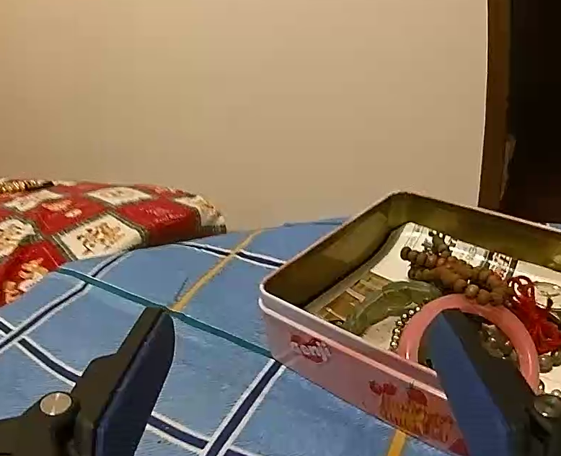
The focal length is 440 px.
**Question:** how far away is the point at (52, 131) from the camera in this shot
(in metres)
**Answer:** 1.585 metres.

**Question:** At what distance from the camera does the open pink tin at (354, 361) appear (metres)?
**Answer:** 0.194 metres.

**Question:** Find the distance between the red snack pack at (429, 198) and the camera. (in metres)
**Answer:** This image doesn't seem to have a red snack pack in it.

